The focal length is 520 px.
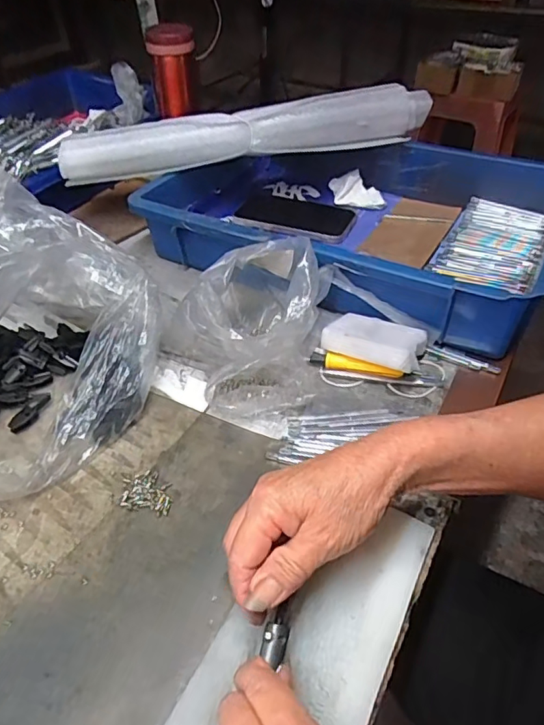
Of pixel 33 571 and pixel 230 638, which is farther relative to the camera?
pixel 33 571

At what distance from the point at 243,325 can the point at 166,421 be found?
128mm

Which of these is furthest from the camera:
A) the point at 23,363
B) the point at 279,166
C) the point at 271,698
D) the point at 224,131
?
the point at 279,166

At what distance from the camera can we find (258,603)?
27.1cm

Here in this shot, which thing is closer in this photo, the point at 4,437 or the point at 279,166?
the point at 4,437

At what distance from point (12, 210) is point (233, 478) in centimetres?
29.2

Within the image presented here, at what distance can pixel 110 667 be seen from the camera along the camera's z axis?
0.298 meters

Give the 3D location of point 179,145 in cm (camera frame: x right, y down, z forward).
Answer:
(-10.1, -23.8, 57.6)

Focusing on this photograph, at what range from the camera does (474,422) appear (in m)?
0.300

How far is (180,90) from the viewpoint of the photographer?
0.679m

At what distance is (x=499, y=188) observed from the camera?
61.2 centimetres

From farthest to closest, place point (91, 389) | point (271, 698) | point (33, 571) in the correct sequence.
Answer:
point (91, 389)
point (33, 571)
point (271, 698)

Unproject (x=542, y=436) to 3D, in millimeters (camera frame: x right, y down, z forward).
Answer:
(154, 42, 299)

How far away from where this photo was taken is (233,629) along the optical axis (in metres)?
0.304

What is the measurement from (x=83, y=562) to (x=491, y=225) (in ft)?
1.819

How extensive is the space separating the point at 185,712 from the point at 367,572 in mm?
131

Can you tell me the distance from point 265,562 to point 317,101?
52.0 centimetres

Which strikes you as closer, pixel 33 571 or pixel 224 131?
pixel 33 571

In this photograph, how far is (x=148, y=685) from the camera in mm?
291

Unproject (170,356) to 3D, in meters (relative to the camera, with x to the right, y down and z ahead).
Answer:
(-0.096, -0.005, 0.492)

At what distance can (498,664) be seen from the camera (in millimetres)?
381

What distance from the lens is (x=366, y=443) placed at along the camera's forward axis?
11.61 inches

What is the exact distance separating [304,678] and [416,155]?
0.565 metres
